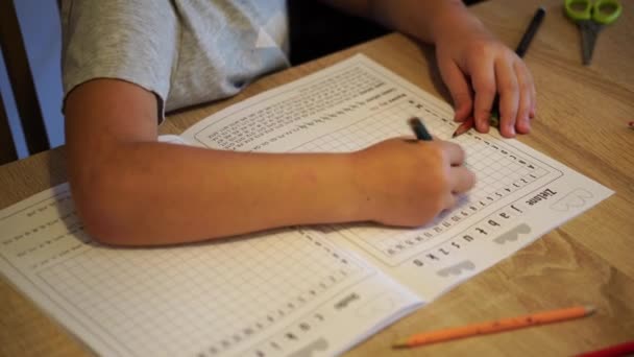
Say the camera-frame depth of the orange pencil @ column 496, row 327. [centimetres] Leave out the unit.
70.0
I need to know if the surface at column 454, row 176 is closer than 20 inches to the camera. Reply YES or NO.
NO
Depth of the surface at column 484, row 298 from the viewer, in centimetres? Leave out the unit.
72.5
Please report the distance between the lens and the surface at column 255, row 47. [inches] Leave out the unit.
39.3
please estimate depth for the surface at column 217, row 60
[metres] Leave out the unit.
0.944
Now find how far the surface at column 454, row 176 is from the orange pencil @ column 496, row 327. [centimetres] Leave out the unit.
13.8
